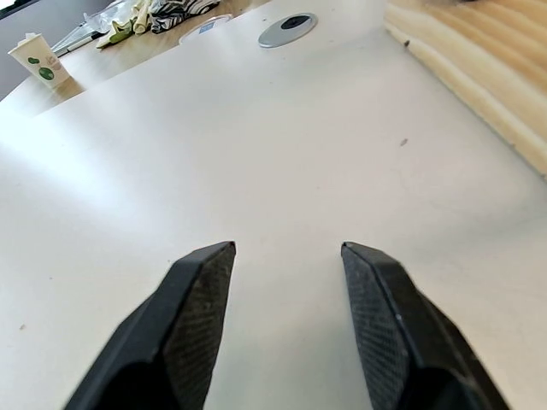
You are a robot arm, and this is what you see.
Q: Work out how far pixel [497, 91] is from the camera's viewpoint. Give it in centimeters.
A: Approximately 12.0 centimeters
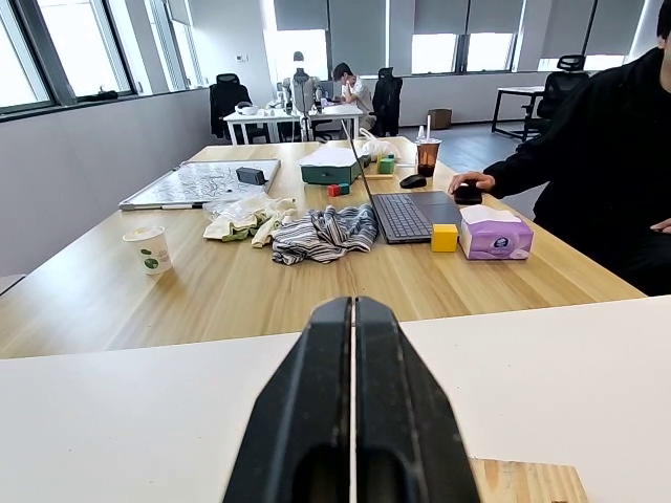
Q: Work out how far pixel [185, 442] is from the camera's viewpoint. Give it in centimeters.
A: Approximately 29.9 centimeters
